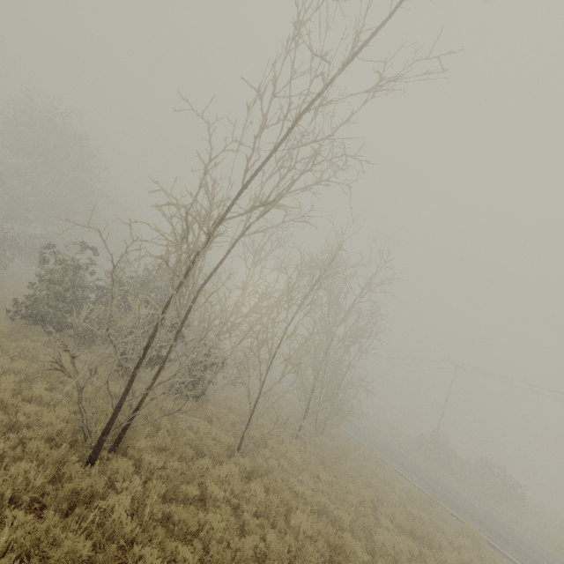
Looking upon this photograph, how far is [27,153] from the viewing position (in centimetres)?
2730

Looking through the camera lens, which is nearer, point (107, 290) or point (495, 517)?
point (107, 290)

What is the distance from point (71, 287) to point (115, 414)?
33.6 ft

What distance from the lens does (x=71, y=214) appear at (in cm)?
3250

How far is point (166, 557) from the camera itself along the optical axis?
4.93m

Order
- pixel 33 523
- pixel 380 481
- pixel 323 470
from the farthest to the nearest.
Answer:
pixel 380 481, pixel 323 470, pixel 33 523

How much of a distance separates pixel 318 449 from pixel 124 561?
11616 millimetres

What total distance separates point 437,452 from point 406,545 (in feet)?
95.4

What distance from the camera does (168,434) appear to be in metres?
9.96

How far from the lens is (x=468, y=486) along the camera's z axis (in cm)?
2623

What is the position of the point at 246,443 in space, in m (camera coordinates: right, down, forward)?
(-1.44, 6.54, 11.41)

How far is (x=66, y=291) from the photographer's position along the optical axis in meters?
13.7

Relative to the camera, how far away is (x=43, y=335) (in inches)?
506

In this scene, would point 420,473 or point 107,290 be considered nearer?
point 107,290

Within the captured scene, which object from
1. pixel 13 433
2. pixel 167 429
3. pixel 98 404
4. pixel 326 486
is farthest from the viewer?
pixel 326 486

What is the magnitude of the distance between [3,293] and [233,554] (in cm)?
2156

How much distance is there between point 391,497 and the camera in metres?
13.1

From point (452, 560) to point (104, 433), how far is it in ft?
36.3

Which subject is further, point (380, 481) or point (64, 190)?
point (64, 190)
